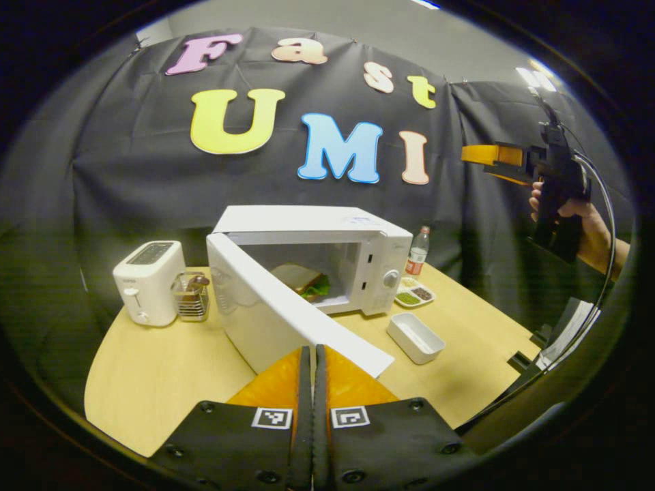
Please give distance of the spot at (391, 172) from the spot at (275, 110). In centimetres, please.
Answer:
58.3
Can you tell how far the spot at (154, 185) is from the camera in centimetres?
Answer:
55.2
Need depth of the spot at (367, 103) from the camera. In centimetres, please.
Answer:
76.5
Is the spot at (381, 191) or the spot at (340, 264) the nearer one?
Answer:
spot at (340, 264)
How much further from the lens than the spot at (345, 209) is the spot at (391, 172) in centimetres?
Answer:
22.9
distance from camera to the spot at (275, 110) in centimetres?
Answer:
65.6
